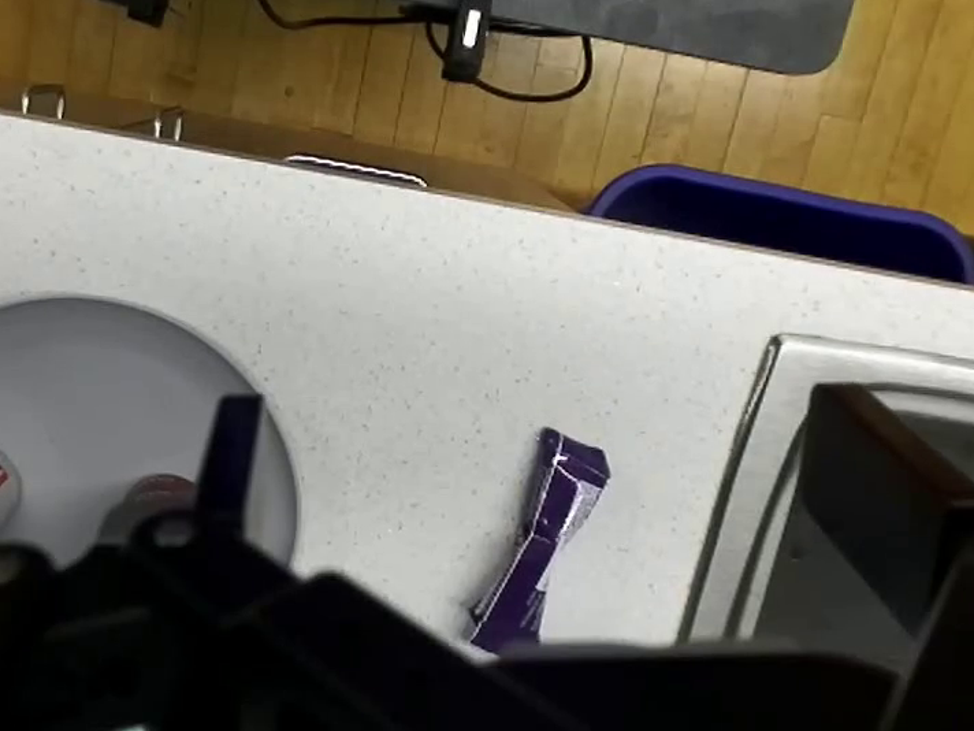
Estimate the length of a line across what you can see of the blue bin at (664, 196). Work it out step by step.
True span ~ 35.1 cm
Edge pixels: (607, 186), (972, 253)
Span in pixels = sqrt((972 - 607)**2 + (253 - 186)**2) = 371 px
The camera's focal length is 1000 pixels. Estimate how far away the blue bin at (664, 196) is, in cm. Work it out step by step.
Distance = focal length * true span / span in pixels = 1000 * 35.1 / 371 = 94.6 cm
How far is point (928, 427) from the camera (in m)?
0.595
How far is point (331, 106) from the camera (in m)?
1.407
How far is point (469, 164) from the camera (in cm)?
139.6
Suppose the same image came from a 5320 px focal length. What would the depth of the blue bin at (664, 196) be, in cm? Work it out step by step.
Distance = focal length * true span / span in pixels = 5320 * 35.1 / 371 = 503.3 cm
